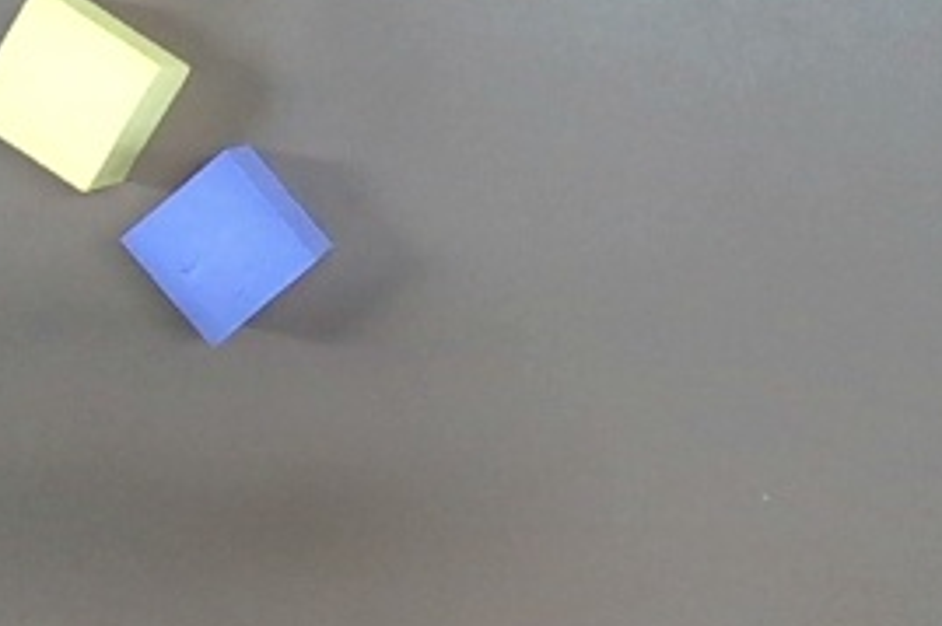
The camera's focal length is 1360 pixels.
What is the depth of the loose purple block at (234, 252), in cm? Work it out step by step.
Physical size ~ 6.1 cm
Edges: (179, 186), (274, 299)
Apparent size = sqrt((274 - 179)**2 + (299 - 186)**2) = 148 px
Distance = focal length * physical size / apparent size = 1360 * 6.1 / 148 = 56.1 cm
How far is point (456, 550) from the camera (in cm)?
65.5
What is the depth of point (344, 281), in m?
0.631
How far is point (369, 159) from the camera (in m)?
0.620
